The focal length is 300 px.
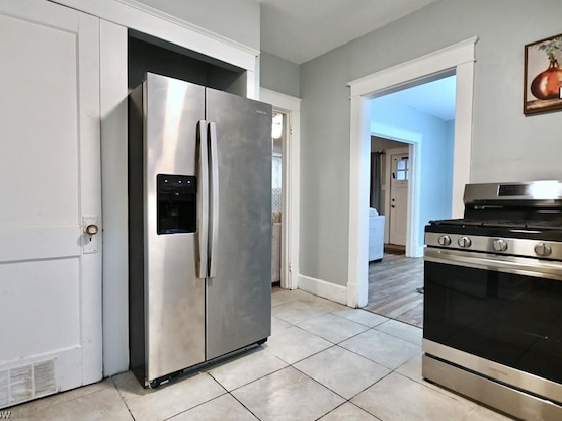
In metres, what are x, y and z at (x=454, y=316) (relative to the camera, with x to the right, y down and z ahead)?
(0.95, 0.58, 1.66)

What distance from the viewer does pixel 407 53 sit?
101 inches

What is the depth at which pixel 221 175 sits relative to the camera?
1.88 meters

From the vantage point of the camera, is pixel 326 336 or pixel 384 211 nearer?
pixel 326 336

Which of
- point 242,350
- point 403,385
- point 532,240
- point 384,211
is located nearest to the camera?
point 532,240

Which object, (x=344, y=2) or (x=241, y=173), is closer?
(x=241, y=173)

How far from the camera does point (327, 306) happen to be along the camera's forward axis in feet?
10.2

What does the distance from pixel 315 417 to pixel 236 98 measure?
1.86m

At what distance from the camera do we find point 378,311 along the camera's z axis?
9.72ft

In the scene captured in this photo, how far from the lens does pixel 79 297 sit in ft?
5.61

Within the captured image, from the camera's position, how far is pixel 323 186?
3362mm

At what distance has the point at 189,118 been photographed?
1.74m

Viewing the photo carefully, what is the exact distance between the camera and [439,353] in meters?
1.72

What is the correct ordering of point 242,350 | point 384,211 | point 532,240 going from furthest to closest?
point 384,211 → point 242,350 → point 532,240

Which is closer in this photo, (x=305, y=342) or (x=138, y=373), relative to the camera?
(x=138, y=373)

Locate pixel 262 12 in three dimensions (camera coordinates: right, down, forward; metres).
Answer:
(-0.16, -1.70, 2.58)

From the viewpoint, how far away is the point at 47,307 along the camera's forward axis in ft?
5.33

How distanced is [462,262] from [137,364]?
1.95 metres

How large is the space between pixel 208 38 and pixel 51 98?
111cm

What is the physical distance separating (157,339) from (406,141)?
5.01 metres

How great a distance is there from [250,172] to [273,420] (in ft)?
4.60

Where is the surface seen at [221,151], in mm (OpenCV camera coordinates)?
(-373, -370, 1871)

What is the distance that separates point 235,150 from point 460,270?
148 centimetres
